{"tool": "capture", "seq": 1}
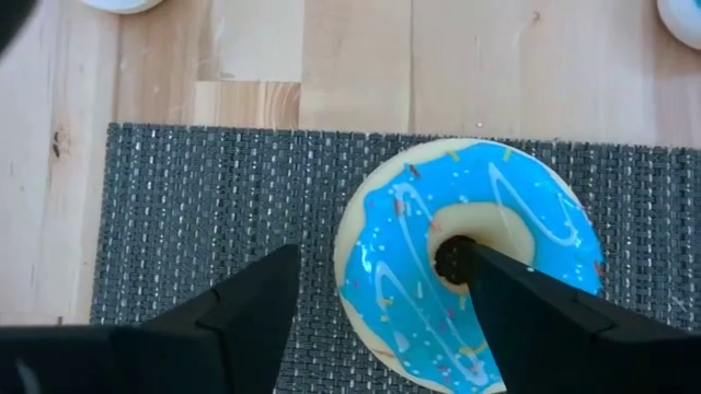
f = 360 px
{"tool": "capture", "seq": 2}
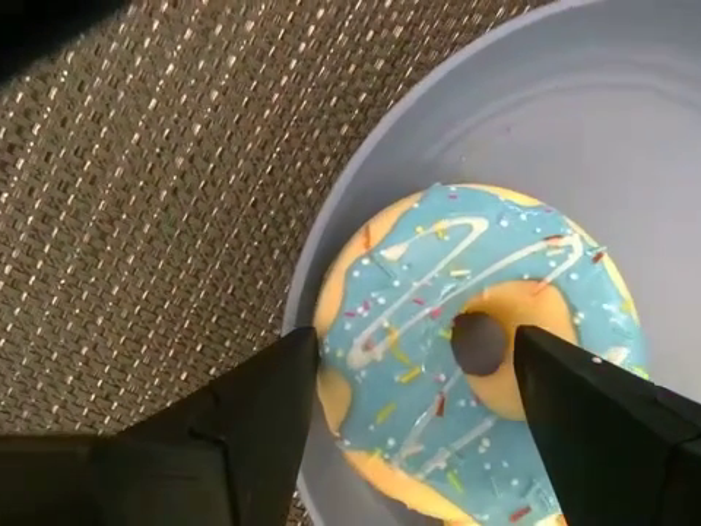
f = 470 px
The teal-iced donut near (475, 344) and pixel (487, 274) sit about 21 mm from each other.
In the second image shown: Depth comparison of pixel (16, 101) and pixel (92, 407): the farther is pixel (92, 407).
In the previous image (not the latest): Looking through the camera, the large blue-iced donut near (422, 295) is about 105 mm away.
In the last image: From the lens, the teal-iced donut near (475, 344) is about 119 mm away.
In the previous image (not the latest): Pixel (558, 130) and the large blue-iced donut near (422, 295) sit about 85 mm from each other.
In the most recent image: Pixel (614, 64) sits 130 mm from the camera.
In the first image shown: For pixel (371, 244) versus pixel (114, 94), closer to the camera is pixel (371, 244).
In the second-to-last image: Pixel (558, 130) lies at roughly 135 mm from the camera.
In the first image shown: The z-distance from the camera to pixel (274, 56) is 143 mm.
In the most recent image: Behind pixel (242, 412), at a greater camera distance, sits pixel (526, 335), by 32 mm.
